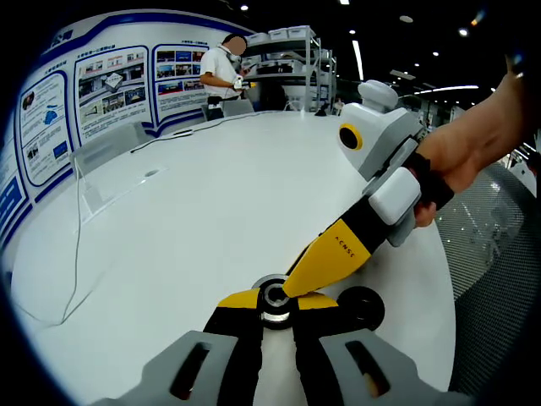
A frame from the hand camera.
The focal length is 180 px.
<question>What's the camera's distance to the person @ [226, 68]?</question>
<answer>47.8 inches</answer>
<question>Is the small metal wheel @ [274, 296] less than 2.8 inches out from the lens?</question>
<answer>No</answer>
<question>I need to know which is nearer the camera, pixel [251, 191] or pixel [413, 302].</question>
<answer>Pixel [413, 302]</answer>
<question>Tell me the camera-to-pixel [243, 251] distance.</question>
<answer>7.1 inches</answer>
